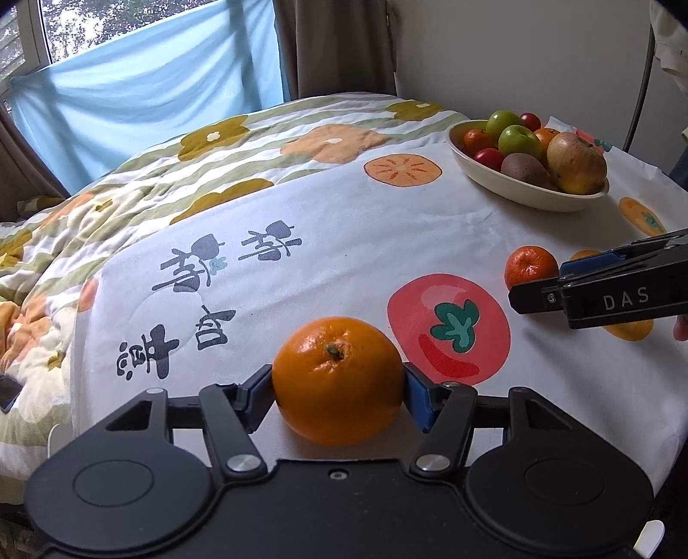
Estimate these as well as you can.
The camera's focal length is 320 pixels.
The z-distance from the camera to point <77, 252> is 64 centimeters.
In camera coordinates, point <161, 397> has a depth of 9 centimeters.
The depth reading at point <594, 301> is 10 centimeters.
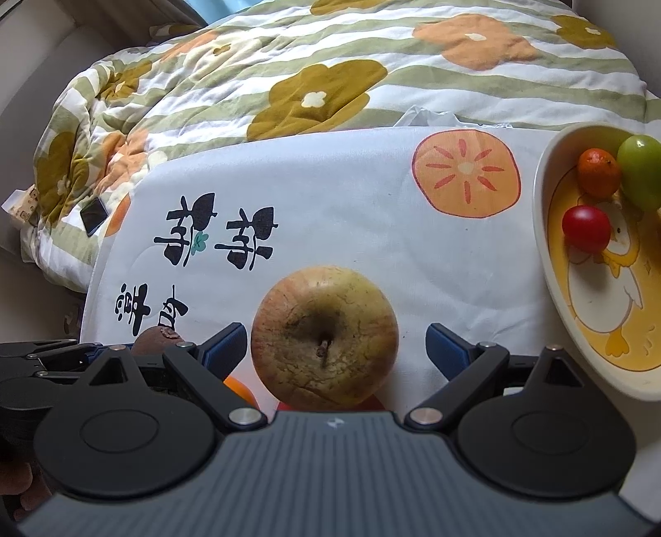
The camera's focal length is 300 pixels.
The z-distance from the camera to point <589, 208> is 14 centimeters.
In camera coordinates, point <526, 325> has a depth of 15 centimeters.
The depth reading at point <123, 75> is 85 centimeters.
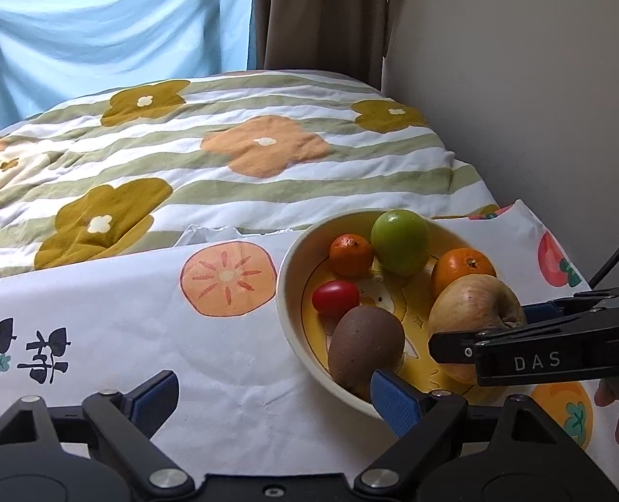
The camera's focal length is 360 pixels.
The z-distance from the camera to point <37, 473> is 4 centimeters.
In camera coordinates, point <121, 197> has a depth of 64 centimeters.
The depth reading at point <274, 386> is 23 centimeters.
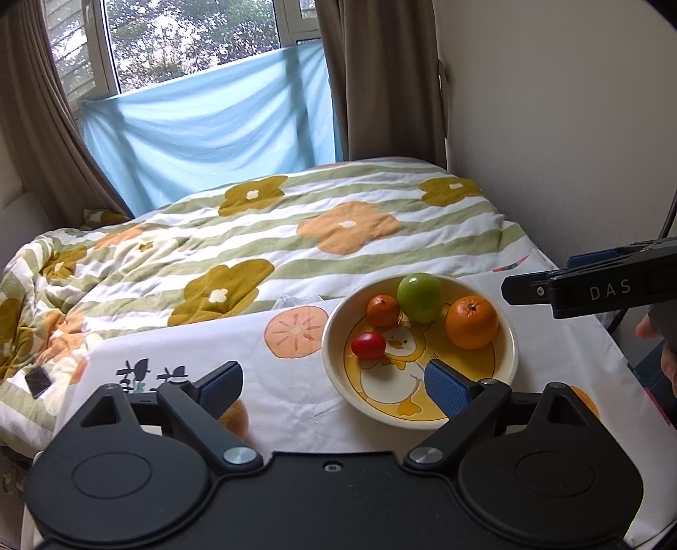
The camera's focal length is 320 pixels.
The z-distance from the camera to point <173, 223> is 110 centimeters.
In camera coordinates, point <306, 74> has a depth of 125 centimeters.
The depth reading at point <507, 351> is 28 centimeters.
